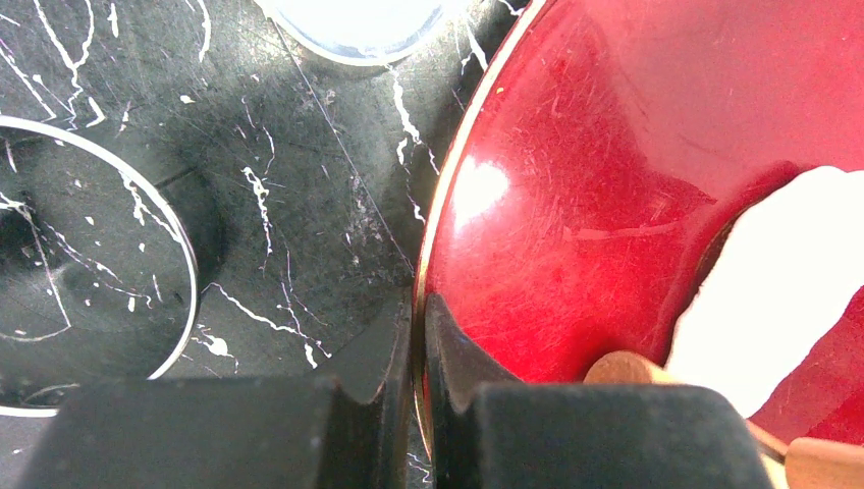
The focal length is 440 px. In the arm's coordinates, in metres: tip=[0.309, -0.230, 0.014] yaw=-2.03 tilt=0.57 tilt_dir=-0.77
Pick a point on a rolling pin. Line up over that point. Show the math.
Rolling pin: pixel (808, 464)
Going straight down, the gripper lands at: (416, 300)
Offset right in the picture ≈ 0.117 m
Offset up in the picture ≈ -0.043 m
Picture right, in the arm's axes = (cos(yaw), sin(yaw)) = (cos(-2.03), sin(-2.03)) = (-0.443, -0.896)
Picture up, in the arm's axes = (-sin(yaw), cos(yaw)) = (0.896, -0.443)
Move = offset right · picture right + offset up · picture up = 0.117 · (-0.443, -0.896) + (-0.043) · (0.896, -0.443) = (-0.090, -0.086) m
Goal = tip + move = (0.309, -0.230) + (-0.090, -0.086) = (0.219, -0.316) m
Distance to move = √((-0.090)² + (-0.086)²) = 0.124 m
Lined up already (within 0.02 m)? 0.124 ≥ 0.02, so no
